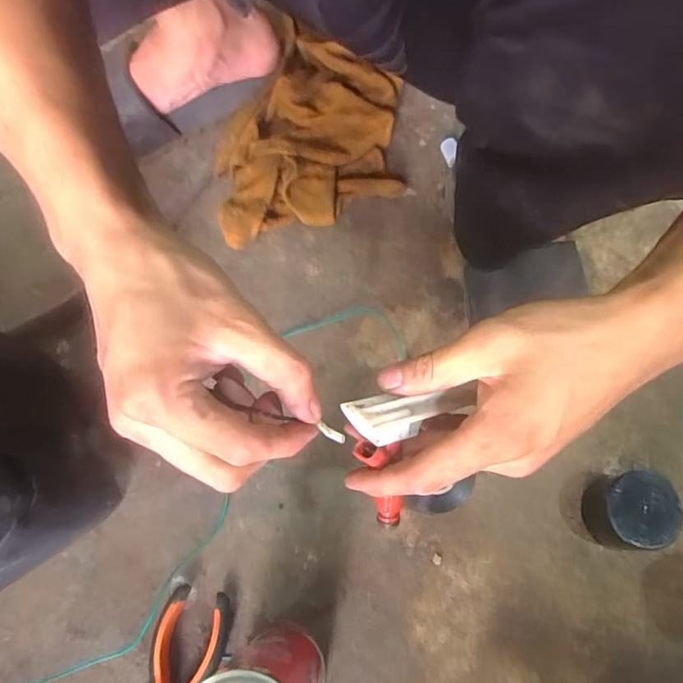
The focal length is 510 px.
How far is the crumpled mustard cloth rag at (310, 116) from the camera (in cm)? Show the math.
Opposite edges: (270, 11), (270, 229)
Real span ≈ 22.1 cm
Apparent span = 229 - 11 = 218 px
Depth = focal length * real span / apparent span = 510 * 22.1 / 218 = 51.7 cm
